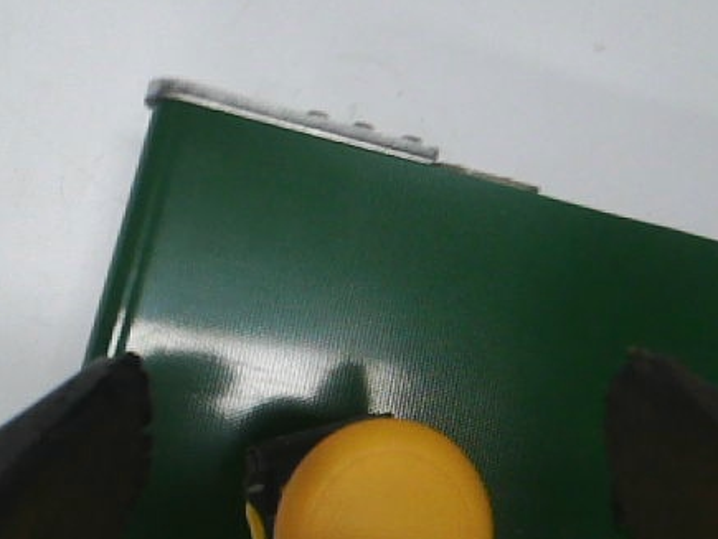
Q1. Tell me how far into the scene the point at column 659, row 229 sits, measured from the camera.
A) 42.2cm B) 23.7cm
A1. B) 23.7cm

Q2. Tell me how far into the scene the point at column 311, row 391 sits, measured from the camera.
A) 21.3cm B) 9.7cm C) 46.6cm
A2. A) 21.3cm

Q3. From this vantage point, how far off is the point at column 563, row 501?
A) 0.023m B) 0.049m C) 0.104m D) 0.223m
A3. D) 0.223m

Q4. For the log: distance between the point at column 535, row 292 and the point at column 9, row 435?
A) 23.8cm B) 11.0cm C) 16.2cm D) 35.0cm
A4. C) 16.2cm

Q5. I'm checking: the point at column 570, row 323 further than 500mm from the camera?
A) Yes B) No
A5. B) No

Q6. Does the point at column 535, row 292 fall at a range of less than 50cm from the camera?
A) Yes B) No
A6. A) Yes

